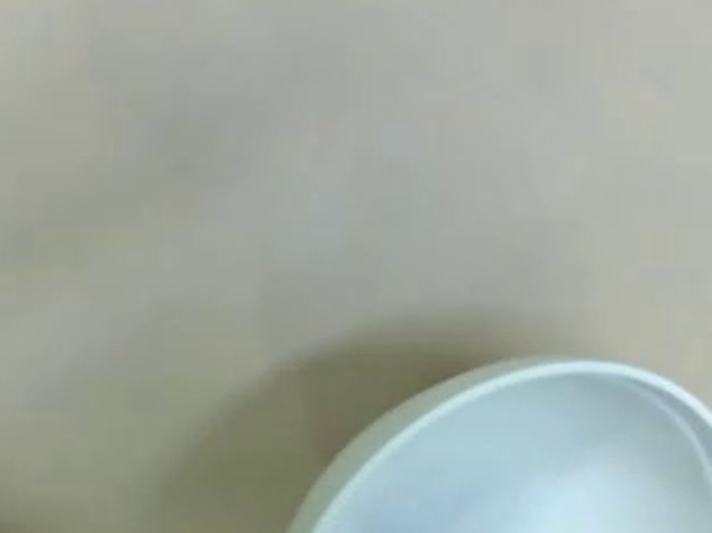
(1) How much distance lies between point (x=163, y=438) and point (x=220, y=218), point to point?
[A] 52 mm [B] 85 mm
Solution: A
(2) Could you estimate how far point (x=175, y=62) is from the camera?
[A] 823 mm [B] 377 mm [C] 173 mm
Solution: C
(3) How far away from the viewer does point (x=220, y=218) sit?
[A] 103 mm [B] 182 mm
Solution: B
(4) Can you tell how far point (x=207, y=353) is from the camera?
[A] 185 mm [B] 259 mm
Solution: A
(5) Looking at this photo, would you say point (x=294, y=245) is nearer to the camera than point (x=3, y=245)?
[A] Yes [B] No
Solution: B
